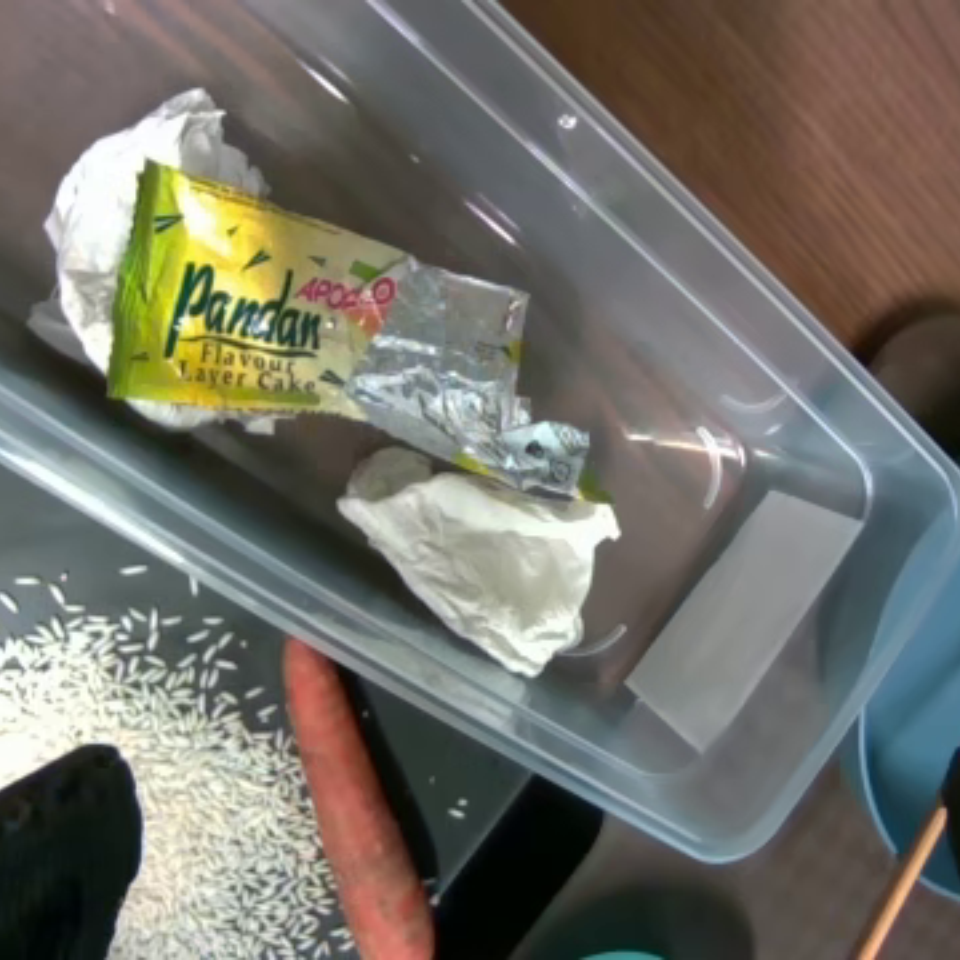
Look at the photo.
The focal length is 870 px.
am I lined up on the white tissue at [486, 545] to within 3 cm
Answer:
No.
How far in front of the end effector tip, along its axis, is the white tissue at [486, 545]?
Answer:
15.6 cm.
